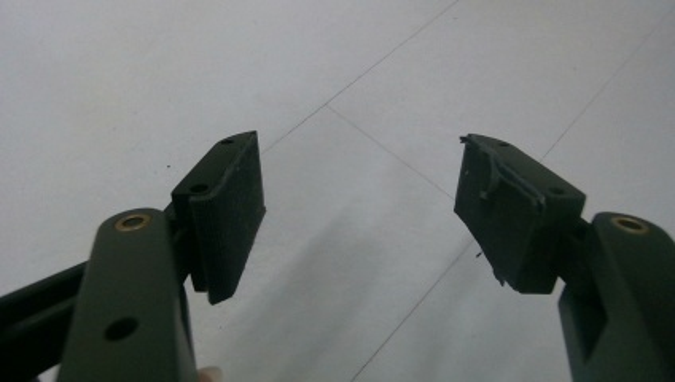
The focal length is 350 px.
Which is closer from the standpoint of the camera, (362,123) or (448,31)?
(362,123)

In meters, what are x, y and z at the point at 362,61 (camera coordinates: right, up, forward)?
(0.014, 0.066, 0.177)

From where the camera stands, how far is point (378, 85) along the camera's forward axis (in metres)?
0.17

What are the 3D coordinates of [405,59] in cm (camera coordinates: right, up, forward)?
(3.5, 6.6, 17.5)

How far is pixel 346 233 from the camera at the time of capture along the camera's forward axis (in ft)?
0.43

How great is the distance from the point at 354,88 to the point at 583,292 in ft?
0.43

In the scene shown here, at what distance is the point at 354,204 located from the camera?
0.14 metres

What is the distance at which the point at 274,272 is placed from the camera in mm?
125

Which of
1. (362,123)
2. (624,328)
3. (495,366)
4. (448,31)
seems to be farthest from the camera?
(448,31)

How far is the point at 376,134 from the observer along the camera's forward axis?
0.501ft

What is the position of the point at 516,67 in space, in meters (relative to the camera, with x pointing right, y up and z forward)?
(0.088, 0.060, 0.167)

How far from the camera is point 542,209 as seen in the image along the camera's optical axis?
0.07 metres

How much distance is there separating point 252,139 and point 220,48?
11.8 cm

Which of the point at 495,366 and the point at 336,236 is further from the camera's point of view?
the point at 336,236

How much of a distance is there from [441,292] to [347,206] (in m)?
0.05

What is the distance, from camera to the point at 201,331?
0.380 feet

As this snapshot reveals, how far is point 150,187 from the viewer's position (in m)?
0.15

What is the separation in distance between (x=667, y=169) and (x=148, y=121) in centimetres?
22.4

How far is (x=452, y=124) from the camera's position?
0.500ft

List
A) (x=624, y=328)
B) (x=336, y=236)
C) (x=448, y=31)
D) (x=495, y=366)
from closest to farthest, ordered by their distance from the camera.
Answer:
(x=624, y=328) < (x=495, y=366) < (x=336, y=236) < (x=448, y=31)

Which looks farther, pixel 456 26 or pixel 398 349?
pixel 456 26

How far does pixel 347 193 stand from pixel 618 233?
9.1 centimetres

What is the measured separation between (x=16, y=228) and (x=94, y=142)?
47 millimetres
